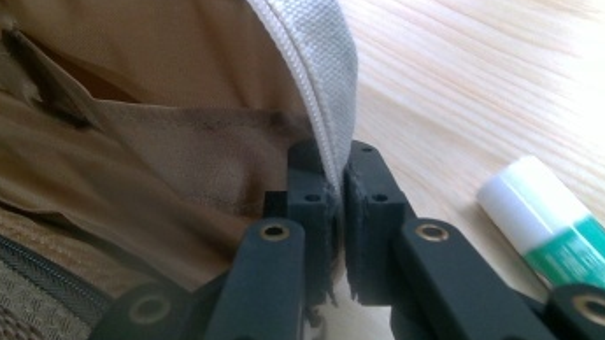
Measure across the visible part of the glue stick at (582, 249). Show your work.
True size: about 2.5 cm
Edges: (546, 284), (604, 230)
Size in the image = sqrt((604 - 546)^2 + (284 - 230)^2) = 79 px
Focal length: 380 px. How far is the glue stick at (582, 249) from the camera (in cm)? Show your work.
Distance = focal length * true size / size in the image = 380 * 2.5 / 79 = 12.0 cm
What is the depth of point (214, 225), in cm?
14.2
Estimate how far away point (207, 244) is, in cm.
13.6
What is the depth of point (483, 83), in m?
0.19
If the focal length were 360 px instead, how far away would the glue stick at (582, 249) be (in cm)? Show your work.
Distance = focal length * true size / size in the image = 360 * 2.5 / 79 = 11.4 cm
